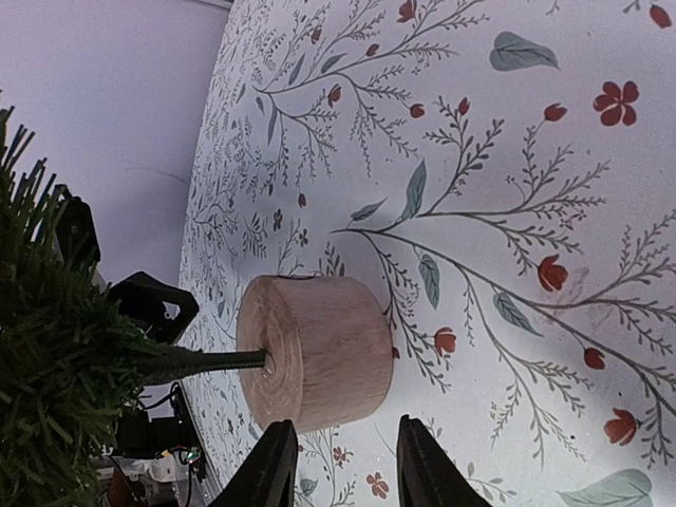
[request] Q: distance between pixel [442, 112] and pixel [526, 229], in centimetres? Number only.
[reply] 6.6
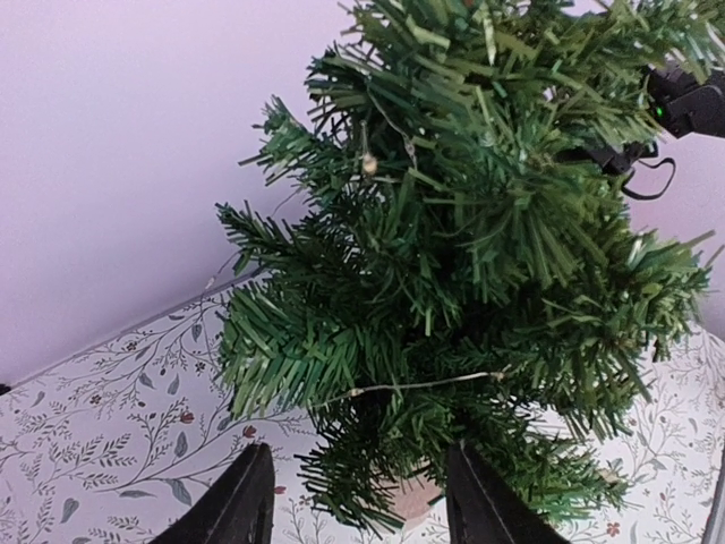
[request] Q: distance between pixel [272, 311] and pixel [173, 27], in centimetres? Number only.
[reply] 40.5
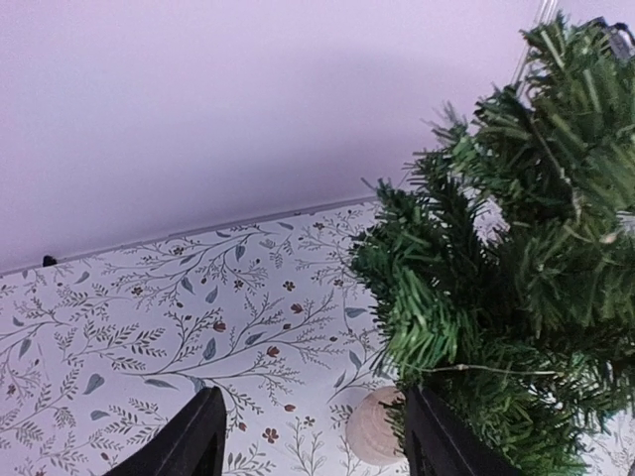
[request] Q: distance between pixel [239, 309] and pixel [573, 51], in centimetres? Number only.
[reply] 42.8
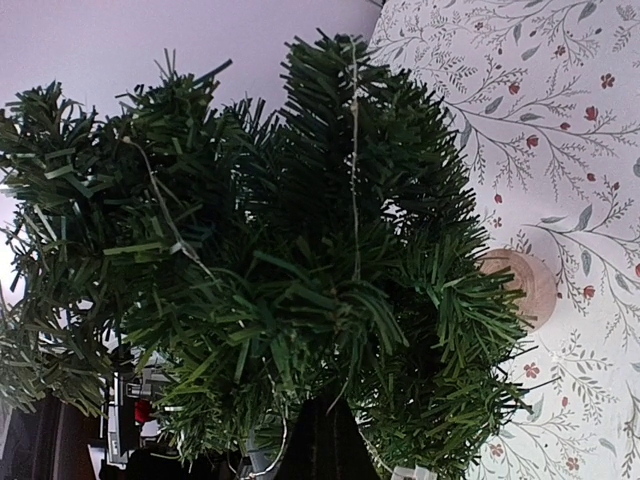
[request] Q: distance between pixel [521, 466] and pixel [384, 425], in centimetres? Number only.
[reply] 25.4
